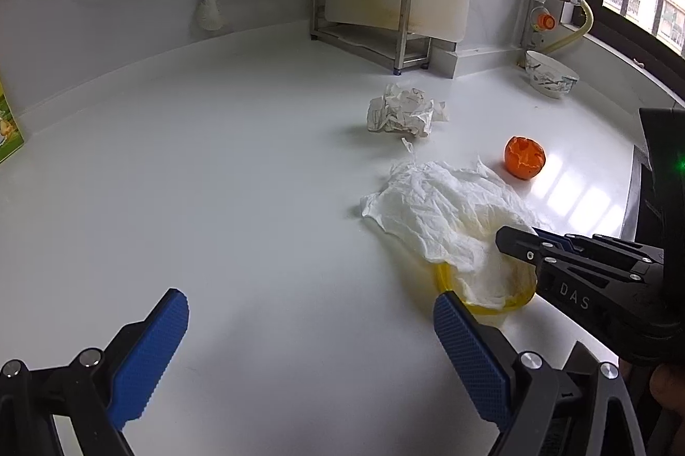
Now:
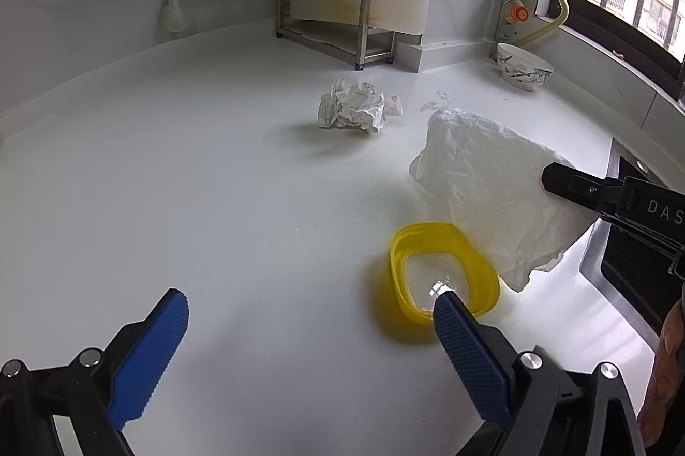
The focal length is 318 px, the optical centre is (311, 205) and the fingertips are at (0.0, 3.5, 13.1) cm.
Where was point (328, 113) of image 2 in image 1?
[378, 117]
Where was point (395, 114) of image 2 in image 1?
[441, 119]
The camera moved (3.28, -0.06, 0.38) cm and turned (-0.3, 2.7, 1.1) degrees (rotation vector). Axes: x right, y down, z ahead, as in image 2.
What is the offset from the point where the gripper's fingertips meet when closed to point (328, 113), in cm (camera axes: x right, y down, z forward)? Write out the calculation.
Match in image 1: (378, 117)
Lens distortion: small
With the camera's turn undone = (378, 117) rotated by (0.3, -2.7, -1.1) degrees = (361, 115)
Shift in x = 361 − 328 = 33 px
Pixels from centre = 361 − 311 = 50 px
Depth = (focal length × move right − pixels from centre × move ahead) ÷ shift = (318 × 3.28 − 50 × 0.38) ÷ 33 = (1043.04 − 19) ÷ 33 = 1024.04 ÷ 33 = 31.0 cm
Right of the camera ≈ 1.7 cm
Down from the camera ≈ -9.2 cm
Offset = (right, down, depth) − fingertips = (1.7, -9.2, 31.0) − (0.0, 3.5, 13.1) = (1.7, -12.7, 17.9) cm
If I closed now, would that point be between the fingertips? no
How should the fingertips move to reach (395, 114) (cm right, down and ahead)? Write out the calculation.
Match in image 1: (441, 119)
Lens distortion: too large to triangulate
Depth ≈ 30.0 cm
Right of the camera ≈ 8.4 cm
Down from the camera ≈ -9.1 cm
Offset = (right, down, depth) − fingertips = (8.4, -9.1, 30.0) − (0.0, 3.5, 13.1) = (8.4, -12.6, 16.9) cm
If I closed now, would that point be between the fingertips? no
